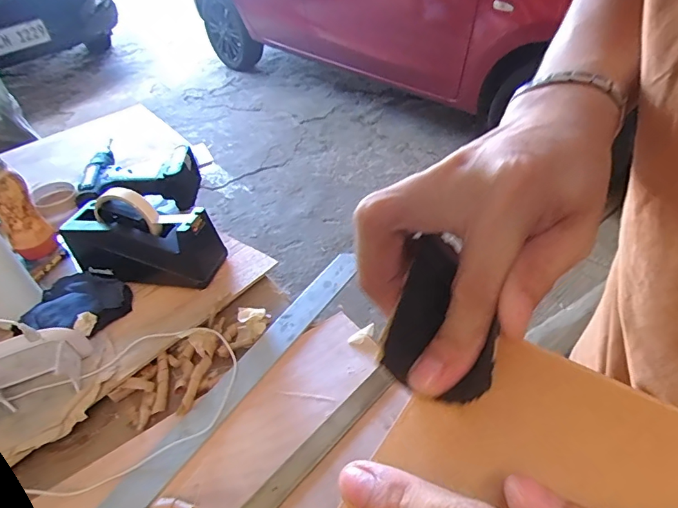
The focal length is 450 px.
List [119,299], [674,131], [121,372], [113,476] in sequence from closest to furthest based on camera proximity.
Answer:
1. [674,131]
2. [113,476]
3. [121,372]
4. [119,299]

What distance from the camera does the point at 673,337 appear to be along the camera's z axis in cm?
27.1

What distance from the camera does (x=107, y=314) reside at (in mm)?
566

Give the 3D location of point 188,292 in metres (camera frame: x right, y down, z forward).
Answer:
(-0.203, 0.052, 0.604)

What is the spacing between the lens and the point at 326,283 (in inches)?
23.78

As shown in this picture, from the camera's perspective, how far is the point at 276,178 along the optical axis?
7.254ft

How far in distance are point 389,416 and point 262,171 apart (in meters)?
1.94

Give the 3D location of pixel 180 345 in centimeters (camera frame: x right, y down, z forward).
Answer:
(-19.5, 11.2, 55.1)

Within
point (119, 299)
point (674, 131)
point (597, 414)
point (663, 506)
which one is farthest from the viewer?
point (119, 299)

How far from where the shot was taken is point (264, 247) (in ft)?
5.97

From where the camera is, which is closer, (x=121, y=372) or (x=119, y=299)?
(x=121, y=372)

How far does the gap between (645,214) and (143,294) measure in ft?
1.85

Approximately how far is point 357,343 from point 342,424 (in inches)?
4.17

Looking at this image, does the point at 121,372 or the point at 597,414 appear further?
the point at 121,372

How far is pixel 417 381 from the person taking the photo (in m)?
0.18

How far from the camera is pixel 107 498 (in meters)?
0.42

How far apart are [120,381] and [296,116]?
2.35m

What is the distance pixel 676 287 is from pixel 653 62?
0.12 metres

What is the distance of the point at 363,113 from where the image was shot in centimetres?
258.8

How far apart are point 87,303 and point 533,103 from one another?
0.57 meters

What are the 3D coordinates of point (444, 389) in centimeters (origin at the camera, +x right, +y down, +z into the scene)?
(4.0, 5.2, 17.6)

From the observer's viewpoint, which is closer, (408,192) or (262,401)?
(408,192)

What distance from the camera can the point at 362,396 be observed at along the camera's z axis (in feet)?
1.57
